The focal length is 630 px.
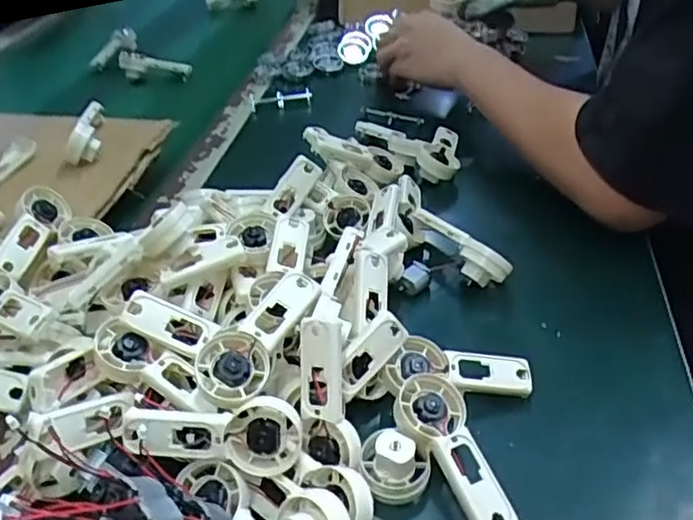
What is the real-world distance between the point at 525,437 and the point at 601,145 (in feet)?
0.74

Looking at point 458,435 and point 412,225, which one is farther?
point 412,225

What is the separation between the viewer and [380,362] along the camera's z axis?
38.0 centimetres

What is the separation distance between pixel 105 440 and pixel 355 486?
13.8cm

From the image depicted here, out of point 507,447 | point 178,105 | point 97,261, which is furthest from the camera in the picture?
point 178,105

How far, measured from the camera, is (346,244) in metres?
0.41

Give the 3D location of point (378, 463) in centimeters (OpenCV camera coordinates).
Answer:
(1.8, 11.3, 35.4)

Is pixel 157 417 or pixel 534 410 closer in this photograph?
pixel 157 417

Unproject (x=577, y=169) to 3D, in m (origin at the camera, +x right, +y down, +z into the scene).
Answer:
(0.181, -0.071, 0.496)

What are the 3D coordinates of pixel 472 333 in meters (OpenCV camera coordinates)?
(0.091, 0.053, 0.457)

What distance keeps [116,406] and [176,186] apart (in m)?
0.29

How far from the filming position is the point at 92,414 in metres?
0.35

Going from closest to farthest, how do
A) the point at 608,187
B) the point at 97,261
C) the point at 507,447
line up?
the point at 507,447 < the point at 97,261 < the point at 608,187

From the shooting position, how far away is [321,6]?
3.066 feet

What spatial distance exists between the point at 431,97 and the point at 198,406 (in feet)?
1.61

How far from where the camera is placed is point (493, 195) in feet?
1.84

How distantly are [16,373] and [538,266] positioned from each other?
0.36m

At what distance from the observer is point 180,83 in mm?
812

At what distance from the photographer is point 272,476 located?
336 millimetres

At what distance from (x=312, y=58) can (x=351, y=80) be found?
60 millimetres

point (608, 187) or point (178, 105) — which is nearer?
point (608, 187)

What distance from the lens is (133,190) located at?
57.8 centimetres

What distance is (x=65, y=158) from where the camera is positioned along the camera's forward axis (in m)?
0.58
